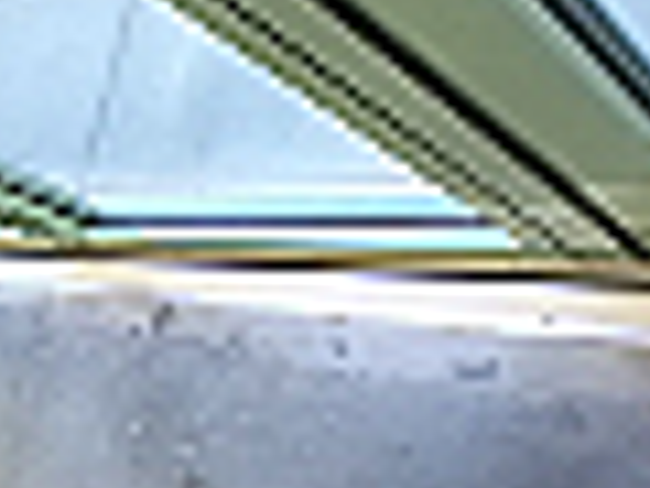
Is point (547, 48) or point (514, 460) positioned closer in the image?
point (547, 48)

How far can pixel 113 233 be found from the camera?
1.547m

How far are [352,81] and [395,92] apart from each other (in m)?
0.034

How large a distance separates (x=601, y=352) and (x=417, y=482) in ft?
0.839

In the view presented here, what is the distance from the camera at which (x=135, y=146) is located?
166.7cm

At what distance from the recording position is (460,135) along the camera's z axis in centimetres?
85.3

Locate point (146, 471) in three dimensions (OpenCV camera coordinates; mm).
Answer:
(-266, 344, 1441)

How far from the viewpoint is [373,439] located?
4.075ft

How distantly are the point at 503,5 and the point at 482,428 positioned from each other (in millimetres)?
615

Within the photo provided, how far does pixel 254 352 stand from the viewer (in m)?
1.395

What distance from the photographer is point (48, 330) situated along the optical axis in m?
1.673

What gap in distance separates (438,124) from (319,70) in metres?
0.117

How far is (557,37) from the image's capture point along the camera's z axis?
0.718 m

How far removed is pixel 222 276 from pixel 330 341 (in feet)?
0.768

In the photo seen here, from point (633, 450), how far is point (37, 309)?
104.3 cm

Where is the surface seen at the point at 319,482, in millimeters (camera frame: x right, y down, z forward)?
(-8, 307, 1267)

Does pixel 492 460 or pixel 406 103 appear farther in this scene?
pixel 492 460

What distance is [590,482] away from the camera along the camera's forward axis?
3.553ft

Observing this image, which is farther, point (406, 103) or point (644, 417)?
point (644, 417)

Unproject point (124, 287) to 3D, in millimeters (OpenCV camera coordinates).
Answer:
(-330, 71, 1595)

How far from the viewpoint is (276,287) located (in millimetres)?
1407
